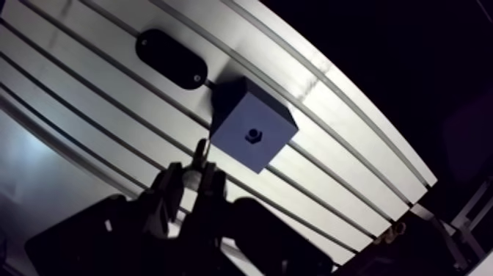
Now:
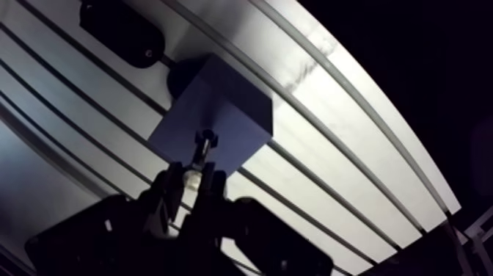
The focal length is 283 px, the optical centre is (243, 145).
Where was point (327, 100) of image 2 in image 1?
[327, 105]
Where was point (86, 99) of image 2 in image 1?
[134, 117]
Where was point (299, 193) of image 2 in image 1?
[310, 179]
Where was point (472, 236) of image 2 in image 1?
[459, 227]
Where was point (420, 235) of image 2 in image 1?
[407, 207]
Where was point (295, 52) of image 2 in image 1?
[303, 72]
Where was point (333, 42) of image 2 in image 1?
[328, 64]
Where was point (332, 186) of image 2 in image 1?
[335, 171]
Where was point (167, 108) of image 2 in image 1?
[209, 121]
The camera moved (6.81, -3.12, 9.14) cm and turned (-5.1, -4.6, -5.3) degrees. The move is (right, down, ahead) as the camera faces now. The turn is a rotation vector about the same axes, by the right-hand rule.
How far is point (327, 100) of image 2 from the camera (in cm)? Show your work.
Match in image 1: (327, 105)
Lens distortion: small
Corrected for the turn = (327, 105) rotated by (5.1, 4.6, 5.3) degrees = (359, 87)
Parallax in x = 359 - 327 = 32 px
Pixels from centre = 359 - 243 = 116 px
Depth = (focal length * move right - pixels from centre * move ahead) / parallax = (283 * 6.81 - 116 * 9.14) / 32 = (1927.23 - 1060.24) / 32 = 866.99 / 32 = 27.1 cm
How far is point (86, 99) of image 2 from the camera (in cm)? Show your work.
Match in image 1: (134, 117)
Lens distortion: too large to triangulate
Depth ~ 29.3 cm
